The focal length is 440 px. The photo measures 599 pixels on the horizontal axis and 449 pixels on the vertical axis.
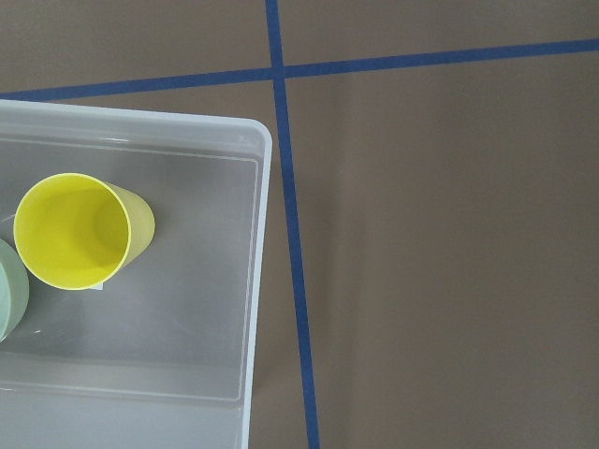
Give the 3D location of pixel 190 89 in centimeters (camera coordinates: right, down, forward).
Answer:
(-9.0, -11.4, 35.9)

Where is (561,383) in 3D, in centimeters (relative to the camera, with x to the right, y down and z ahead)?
(22.8, 13.6, 37.8)

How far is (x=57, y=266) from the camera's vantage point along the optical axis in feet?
0.997

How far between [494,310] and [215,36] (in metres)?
0.328

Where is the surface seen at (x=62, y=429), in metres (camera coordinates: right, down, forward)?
(-0.184, 0.157, 0.336)

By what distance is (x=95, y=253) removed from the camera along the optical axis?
13.76 inches

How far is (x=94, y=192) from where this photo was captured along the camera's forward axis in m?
0.338

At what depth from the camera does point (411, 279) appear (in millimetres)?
371

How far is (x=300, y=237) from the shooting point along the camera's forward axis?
0.368 meters

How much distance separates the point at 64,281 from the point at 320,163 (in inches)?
8.28

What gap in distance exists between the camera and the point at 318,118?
0.362m

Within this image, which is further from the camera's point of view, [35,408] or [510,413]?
[510,413]

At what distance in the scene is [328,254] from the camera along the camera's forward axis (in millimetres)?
369

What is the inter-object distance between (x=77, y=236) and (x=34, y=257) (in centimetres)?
5.1

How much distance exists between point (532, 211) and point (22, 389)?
1.505ft

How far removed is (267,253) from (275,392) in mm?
121

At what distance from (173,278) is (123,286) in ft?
0.142

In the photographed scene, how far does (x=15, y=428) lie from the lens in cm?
33.2

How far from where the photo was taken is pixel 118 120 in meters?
0.276
